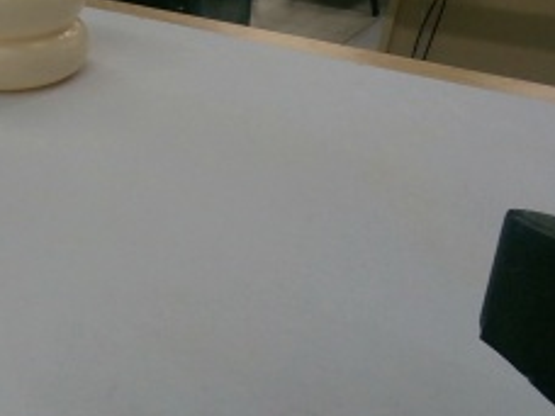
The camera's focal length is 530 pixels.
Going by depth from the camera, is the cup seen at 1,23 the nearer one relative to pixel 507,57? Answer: yep
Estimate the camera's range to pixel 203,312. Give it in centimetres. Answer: 18.6
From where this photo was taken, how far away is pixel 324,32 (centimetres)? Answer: 293.5
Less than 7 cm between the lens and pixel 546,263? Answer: nope
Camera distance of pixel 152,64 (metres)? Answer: 0.389
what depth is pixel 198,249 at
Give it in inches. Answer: 8.5
